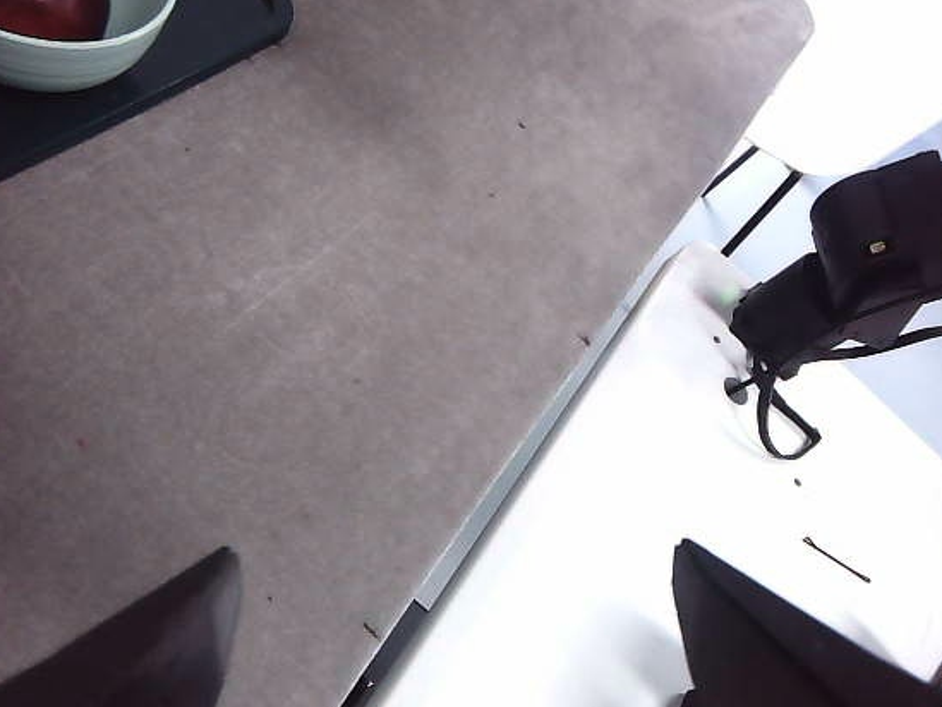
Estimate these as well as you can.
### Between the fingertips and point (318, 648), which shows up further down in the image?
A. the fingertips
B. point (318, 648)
B

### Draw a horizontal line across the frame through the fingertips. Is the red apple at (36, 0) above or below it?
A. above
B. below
A

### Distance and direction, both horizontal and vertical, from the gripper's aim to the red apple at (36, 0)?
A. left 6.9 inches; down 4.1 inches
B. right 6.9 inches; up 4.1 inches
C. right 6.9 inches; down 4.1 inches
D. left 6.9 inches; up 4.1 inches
D

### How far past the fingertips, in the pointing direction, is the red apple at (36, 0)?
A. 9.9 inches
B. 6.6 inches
A

